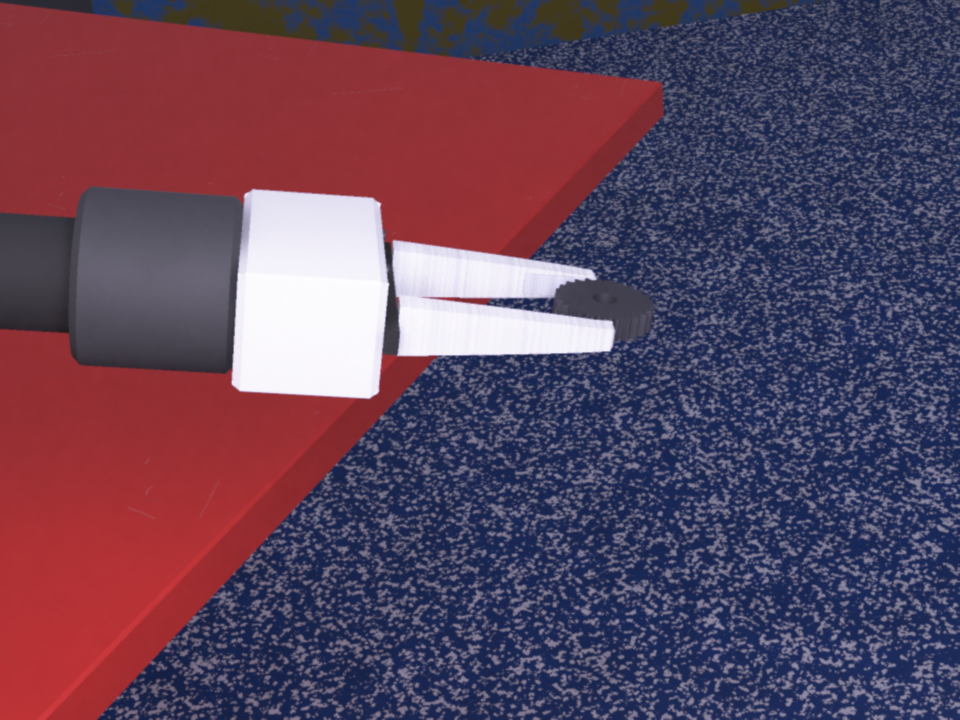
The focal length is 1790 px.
Query: Out of the point at (701,652) and the gear near (606,305), which one is the farther away?
Result: point at (701,652)
Query: How far is the point at (177,510) from where the picture was taken? Report lengths in cm. Leave out the unit.
Result: 94.0
Query: Which is farther from the spot the photo was taken from, the point at (157,252) or the point at (400,555)?
Result: point at (400,555)
Query: Assess if the point at (263,222) is at a larger distance from the camera than the point at (753,382). (yes/no)
Result: No.
Query: I need the actual distance from the gear near (606,305) to the point at (157,252), not the on-screen one. Report lengths in cm. Leave out the unit.
Result: 17.8
Query: Distance of the point at (95,309) from the lens? Report lengths in cm. Leave out the unit.
Result: 66.7
